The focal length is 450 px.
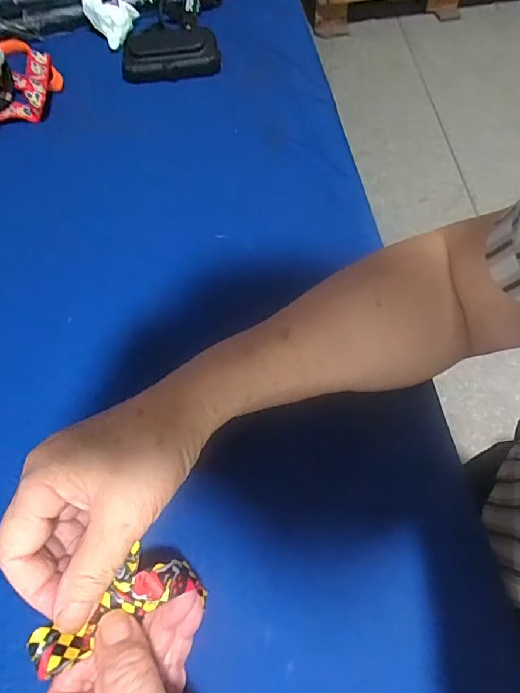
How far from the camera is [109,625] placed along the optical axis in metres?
0.231

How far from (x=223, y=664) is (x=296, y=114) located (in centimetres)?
49.4

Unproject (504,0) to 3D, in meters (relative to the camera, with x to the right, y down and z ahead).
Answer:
(1.135, -1.603, 2.084)

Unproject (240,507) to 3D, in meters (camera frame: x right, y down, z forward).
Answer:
(-0.013, 0.111, 0.313)

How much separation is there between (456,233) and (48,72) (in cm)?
45.4

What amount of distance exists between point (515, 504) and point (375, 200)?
122.1 cm

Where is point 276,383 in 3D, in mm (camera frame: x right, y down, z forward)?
(11, 23, 281)

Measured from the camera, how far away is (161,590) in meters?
0.249

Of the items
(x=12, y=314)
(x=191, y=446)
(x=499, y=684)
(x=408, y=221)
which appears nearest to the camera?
(x=191, y=446)

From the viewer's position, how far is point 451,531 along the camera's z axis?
1.000 feet

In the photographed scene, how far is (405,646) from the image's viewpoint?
27.4 centimetres

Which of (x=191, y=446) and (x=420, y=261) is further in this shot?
(x=420, y=261)

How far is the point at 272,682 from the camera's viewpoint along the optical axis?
26.9 cm

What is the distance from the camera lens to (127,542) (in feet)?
0.741

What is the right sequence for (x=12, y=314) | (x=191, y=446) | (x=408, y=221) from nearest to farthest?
(x=191, y=446), (x=12, y=314), (x=408, y=221)

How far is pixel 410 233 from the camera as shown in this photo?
1.414 metres

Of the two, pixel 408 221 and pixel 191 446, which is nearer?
pixel 191 446

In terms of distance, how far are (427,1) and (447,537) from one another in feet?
7.595

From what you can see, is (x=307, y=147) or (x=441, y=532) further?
(x=307, y=147)

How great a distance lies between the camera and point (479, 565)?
0.305 metres

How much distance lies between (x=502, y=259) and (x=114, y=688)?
0.307 m

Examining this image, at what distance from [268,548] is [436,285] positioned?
0.211m

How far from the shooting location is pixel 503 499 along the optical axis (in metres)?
0.346
